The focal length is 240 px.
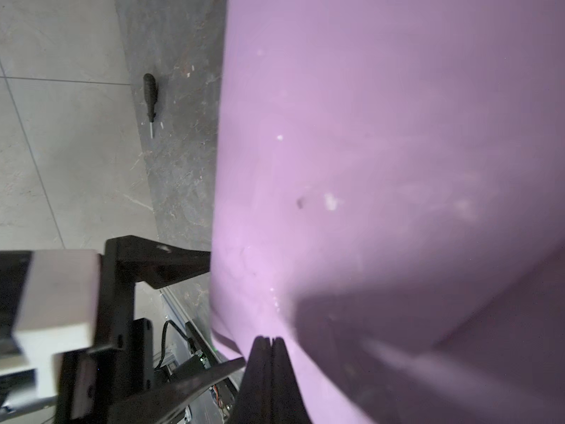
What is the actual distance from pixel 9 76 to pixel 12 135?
94 millimetres

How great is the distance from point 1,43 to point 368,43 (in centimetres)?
63.7

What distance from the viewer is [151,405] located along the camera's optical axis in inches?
5.04

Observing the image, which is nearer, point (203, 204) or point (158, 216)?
point (203, 204)

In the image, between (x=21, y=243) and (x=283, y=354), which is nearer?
(x=283, y=354)

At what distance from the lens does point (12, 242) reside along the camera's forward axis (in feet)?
1.46

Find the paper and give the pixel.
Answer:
(402, 147)

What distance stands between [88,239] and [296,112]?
0.67 meters

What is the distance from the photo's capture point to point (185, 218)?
0.39m

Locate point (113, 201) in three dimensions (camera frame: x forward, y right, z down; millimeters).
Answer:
(552, -411, -23)

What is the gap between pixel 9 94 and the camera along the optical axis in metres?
0.40

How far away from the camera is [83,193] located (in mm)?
507

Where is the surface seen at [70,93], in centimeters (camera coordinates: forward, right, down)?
(45.0, -42.4, -22.2)

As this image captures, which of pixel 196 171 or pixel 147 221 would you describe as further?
pixel 147 221

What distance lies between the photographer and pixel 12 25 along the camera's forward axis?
37.7 centimetres

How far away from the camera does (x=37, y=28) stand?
0.40 m

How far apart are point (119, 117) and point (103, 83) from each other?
66 mm

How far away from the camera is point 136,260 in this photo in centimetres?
16.5
